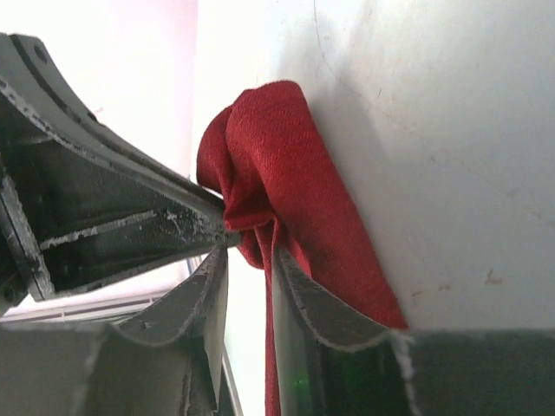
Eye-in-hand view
The spot at 379,224 sits 125 millimeters from the camera.
The spot at 411,224 sits 111 millimeters from the camera.
The spot at 91,28 sits 397 millimeters from the camera.
The spot at 531,286 sits 80 millimeters from the camera.
